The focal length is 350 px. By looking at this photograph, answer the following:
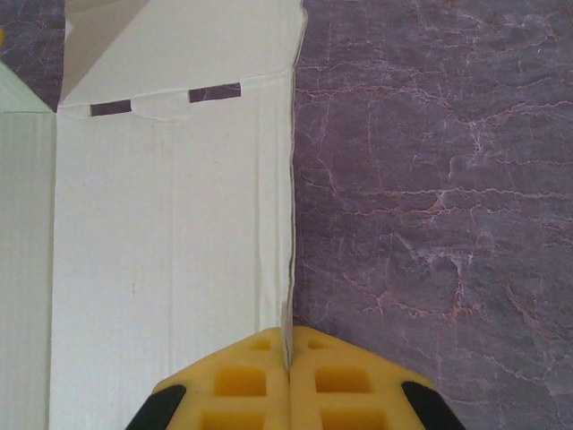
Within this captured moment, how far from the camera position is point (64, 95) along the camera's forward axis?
0.459ft

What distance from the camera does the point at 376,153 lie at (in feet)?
0.585

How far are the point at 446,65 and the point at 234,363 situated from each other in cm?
19.5

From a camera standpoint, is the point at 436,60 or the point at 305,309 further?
the point at 436,60

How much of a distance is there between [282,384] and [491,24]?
23.3cm

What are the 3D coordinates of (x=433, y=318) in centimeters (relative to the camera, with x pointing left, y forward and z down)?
(-6.1, 14.8, 4.5)

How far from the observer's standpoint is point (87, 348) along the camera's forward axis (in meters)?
0.129

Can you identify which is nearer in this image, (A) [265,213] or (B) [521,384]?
(A) [265,213]

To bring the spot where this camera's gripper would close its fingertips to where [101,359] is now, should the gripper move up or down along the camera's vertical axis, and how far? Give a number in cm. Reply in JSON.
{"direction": "down", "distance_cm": 1.9}

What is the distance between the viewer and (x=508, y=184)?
0.168 m

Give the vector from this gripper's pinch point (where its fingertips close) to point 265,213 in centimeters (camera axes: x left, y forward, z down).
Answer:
(0.8, 2.2, -3.5)

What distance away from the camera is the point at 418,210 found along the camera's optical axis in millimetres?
166

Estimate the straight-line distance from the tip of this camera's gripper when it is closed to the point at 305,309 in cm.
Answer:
6.0

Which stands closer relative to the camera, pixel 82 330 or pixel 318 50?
pixel 82 330

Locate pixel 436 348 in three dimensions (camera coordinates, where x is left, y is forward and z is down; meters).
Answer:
(-0.061, 0.144, 0.057)

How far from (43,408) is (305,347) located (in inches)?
4.65

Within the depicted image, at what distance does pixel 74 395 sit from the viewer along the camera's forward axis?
129 millimetres

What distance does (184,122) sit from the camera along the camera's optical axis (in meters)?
0.125

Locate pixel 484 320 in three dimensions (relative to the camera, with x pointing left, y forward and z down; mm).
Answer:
(-82, 147, 46)

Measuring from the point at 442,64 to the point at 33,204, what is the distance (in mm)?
213

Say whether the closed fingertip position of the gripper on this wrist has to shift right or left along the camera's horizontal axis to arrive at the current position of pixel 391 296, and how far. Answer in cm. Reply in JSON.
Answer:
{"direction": "right", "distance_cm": 4.4}

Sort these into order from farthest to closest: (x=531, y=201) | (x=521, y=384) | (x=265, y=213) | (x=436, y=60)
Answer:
(x=436, y=60) → (x=531, y=201) → (x=521, y=384) → (x=265, y=213)

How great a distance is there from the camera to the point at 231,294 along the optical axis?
115 millimetres

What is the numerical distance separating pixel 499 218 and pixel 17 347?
21.2cm

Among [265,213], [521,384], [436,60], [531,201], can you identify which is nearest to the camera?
[265,213]

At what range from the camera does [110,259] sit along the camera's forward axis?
0.129 meters
